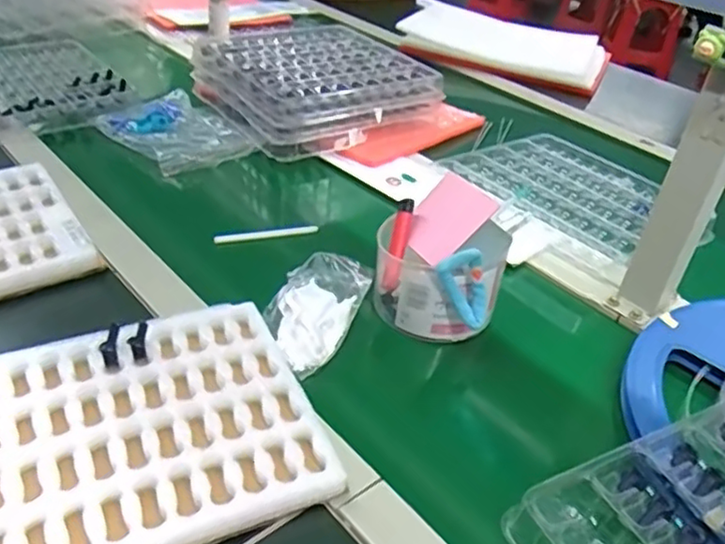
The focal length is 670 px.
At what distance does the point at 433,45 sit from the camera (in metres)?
1.177

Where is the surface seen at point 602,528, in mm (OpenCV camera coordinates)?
(148, 158, 411)

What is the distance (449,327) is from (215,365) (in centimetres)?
20.1

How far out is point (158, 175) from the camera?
765 millimetres

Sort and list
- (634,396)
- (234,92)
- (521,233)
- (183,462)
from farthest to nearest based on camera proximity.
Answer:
1. (234,92)
2. (521,233)
3. (634,396)
4. (183,462)

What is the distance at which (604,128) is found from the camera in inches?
42.06

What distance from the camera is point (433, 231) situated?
0.573 m

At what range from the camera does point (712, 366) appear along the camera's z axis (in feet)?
1.822

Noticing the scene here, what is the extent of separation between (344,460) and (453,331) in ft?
0.590

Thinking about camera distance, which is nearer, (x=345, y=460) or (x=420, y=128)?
(x=345, y=460)

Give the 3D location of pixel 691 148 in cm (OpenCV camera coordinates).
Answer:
(26.7, -10.0, 54.0)

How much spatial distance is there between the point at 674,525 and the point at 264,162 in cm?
61.4

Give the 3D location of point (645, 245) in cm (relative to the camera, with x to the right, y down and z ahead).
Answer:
(25.2, -2.4, 59.4)

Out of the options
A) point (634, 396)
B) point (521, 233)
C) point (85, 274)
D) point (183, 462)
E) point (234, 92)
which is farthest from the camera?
point (234, 92)

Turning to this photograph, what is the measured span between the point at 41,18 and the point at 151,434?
0.839 m

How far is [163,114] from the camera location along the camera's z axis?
2.790ft

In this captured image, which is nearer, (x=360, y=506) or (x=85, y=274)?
(x=360, y=506)

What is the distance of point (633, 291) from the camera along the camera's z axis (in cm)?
62.0

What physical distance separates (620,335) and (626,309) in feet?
0.154

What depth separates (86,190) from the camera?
0.803 m

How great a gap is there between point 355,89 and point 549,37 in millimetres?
597

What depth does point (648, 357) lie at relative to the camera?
1.826 ft
